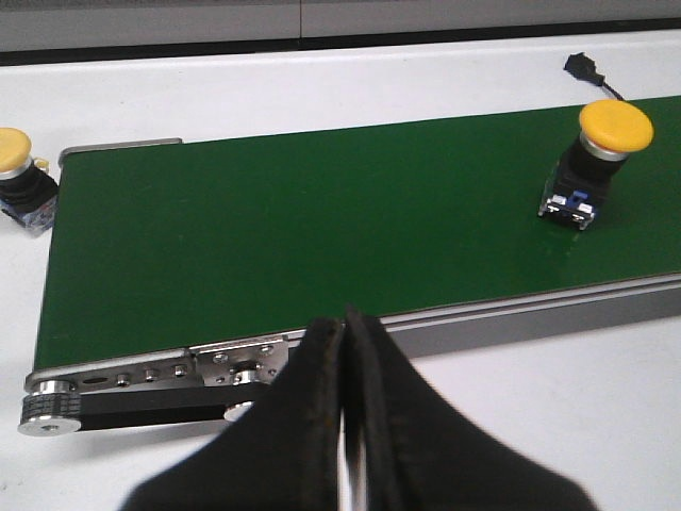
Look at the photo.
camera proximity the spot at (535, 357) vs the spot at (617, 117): The spot at (617, 117)
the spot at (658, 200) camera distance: 353 mm
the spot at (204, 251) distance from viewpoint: 310 mm
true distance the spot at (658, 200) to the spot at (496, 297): 144 mm
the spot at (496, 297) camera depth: 304 mm
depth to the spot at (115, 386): 279 mm
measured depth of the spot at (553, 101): 513 mm
